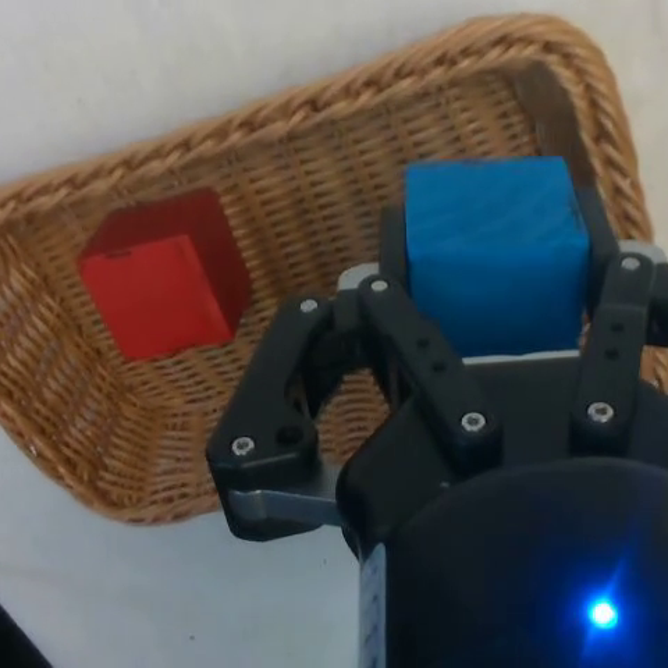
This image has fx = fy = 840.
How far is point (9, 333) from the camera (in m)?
0.391
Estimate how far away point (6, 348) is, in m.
0.389
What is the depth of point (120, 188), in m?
0.371
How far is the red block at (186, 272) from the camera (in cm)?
36.8
